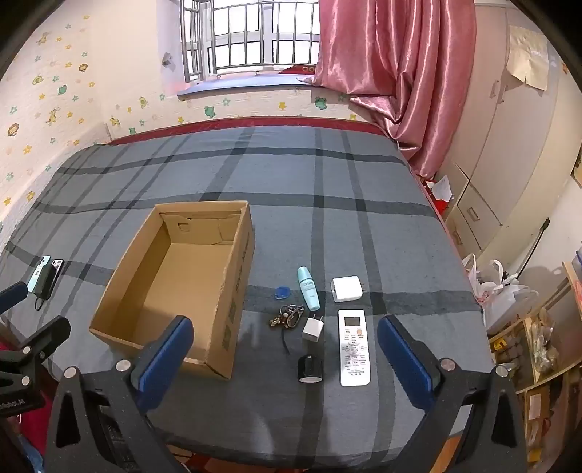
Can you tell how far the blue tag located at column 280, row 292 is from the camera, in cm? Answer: 40.4 centimetres.
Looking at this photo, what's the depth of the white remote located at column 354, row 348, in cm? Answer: 31.9 centimetres.
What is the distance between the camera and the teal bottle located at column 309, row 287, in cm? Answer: 39.2 centimetres.
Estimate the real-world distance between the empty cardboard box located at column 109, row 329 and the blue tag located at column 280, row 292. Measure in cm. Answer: 31.9 centimetres.
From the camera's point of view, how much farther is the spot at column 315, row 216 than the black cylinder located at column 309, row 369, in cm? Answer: 25.3 centimetres.
